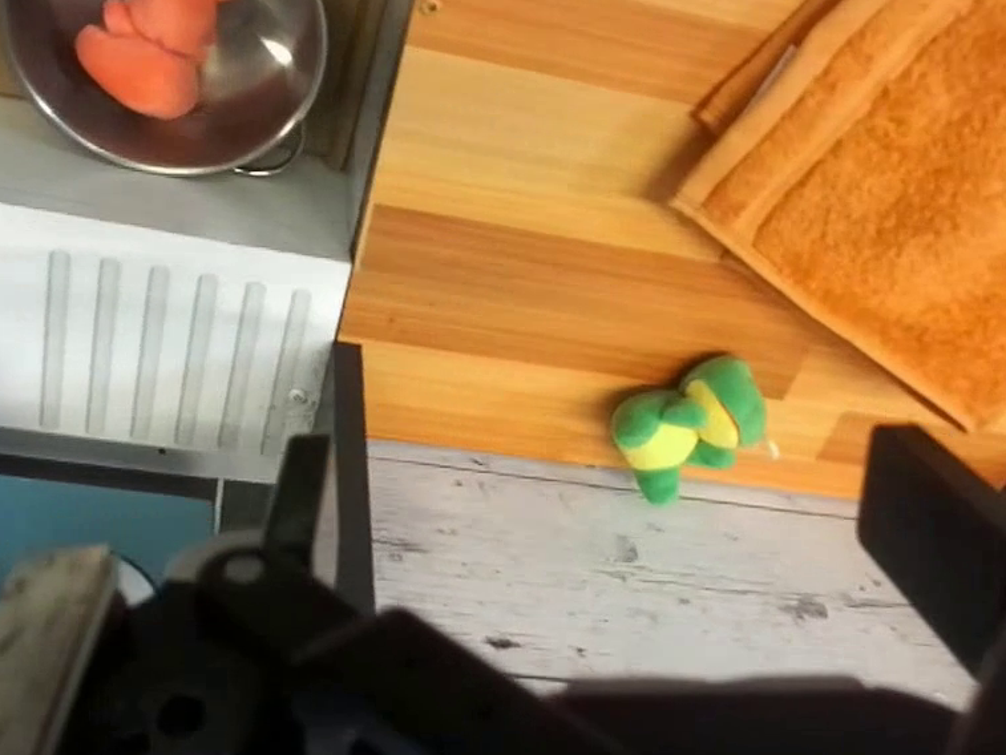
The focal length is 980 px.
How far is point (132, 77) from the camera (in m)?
0.388
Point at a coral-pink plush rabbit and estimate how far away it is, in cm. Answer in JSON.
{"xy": [160, 27], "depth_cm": 38.2}
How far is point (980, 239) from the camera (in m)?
0.369
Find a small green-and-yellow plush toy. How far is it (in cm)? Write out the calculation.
Pixel: (686, 423)
Opposite edges: (626, 462), (756, 387)
Size in pixels = sqrt((756 - 626)**2 + (462 - 387)**2) = 150 px
True size ~ 6.2 cm
Distance from the camera = focal length * true size / size in pixels = 980 * 6.2 / 150 = 40.5 cm
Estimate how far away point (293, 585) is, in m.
0.108
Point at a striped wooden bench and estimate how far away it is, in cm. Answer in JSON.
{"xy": [546, 120], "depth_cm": 35.2}
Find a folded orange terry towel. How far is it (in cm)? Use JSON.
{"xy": [998, 161], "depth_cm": 35.0}
